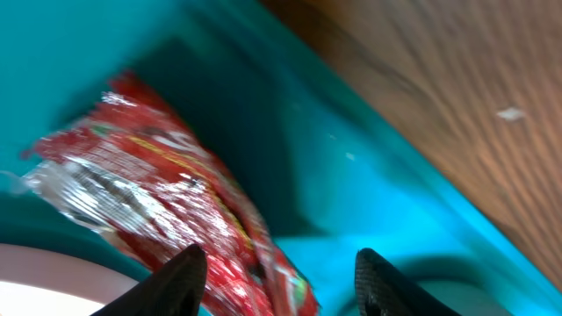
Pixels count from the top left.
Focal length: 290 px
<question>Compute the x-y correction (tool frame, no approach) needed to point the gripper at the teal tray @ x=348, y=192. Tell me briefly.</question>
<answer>28 mm right and 8 mm up, then it's aligned.</answer>
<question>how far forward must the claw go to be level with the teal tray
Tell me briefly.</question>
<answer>Approx. 28 mm.</answer>
